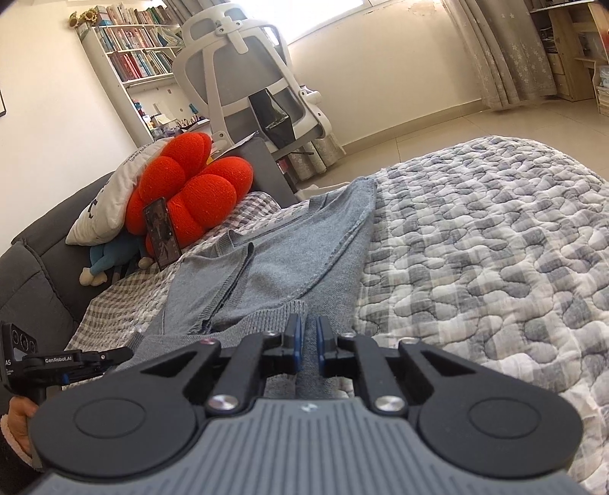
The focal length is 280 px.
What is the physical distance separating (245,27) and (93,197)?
2.904 feet

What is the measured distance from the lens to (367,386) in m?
0.067

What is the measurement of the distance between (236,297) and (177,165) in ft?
1.739

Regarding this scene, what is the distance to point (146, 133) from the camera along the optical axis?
1293 millimetres

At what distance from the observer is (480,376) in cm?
6.3

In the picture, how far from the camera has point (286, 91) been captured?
104.7cm

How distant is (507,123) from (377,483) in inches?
76.11

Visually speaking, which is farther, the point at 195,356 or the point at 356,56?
the point at 356,56

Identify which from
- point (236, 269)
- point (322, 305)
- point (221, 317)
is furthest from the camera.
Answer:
point (236, 269)

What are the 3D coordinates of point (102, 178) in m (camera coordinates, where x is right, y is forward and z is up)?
(-0.897, 0.968, 0.326)

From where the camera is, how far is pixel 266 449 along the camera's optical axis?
0.045 metres

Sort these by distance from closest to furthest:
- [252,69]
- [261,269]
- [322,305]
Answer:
1. [322,305]
2. [261,269]
3. [252,69]

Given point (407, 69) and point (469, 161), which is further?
point (407, 69)

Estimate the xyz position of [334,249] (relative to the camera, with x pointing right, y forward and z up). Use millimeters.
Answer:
(23, 240, 3)

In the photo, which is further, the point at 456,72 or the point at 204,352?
the point at 456,72

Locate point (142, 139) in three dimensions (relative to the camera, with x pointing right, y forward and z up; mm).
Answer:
(-932, 1309, 640)

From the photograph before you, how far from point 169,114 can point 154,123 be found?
0.374 metres

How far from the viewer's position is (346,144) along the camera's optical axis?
2.107 m

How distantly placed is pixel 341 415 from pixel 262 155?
3.088ft

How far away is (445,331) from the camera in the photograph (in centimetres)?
13.8

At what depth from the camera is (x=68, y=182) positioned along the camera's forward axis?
910 millimetres

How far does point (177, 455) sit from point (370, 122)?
7.505 ft

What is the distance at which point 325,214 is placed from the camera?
31.4 cm
